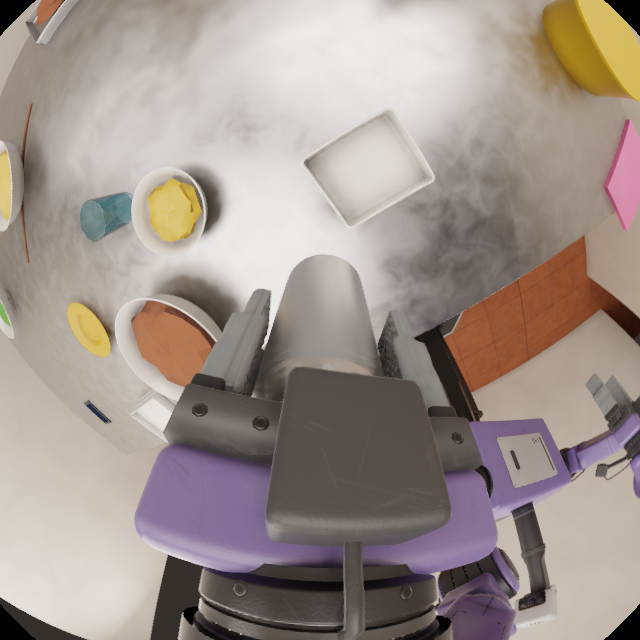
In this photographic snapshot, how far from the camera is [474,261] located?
42.7 centimetres

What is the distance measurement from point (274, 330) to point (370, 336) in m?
0.054

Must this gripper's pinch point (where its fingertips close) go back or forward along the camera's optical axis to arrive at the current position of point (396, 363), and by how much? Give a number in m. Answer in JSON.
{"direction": "back", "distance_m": 0.033}

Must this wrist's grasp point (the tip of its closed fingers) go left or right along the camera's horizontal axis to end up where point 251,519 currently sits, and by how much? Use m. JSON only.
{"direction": "left", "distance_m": 0.019}

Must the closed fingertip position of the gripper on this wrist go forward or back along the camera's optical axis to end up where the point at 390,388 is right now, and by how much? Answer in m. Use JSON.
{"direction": "back", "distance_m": 0.104}

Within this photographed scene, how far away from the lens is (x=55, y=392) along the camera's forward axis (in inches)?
34.12

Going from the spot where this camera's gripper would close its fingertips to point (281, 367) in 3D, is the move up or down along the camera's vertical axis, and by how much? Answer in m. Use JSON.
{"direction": "down", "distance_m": 0.021}

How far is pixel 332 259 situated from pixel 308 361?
0.122m

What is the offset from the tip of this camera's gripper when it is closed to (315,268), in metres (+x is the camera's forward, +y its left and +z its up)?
(0.033, 0.008, 0.038)

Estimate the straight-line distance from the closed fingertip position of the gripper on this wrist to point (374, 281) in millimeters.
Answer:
329

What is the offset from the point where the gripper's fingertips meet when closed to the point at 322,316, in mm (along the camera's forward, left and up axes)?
(-24, 4, 1)

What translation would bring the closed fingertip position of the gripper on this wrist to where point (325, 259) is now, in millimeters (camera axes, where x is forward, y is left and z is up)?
(48, 0, 49)

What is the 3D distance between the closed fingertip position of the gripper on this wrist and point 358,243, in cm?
30.5

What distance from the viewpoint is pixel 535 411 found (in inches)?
55.57

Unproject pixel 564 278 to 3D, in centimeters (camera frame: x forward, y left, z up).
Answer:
(129.6, -183.1, 31.1)

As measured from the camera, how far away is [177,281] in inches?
18.87

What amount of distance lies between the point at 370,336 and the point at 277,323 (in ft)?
0.177

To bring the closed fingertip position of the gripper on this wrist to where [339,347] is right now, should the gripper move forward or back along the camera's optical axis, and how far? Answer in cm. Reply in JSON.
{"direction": "back", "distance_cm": 4.3}

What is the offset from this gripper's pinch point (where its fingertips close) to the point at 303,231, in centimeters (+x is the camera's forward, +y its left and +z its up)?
(26.1, 3.3, 14.9)

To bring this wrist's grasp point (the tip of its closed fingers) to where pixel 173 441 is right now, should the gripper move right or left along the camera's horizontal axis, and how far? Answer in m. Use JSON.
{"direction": "left", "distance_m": 0.044}
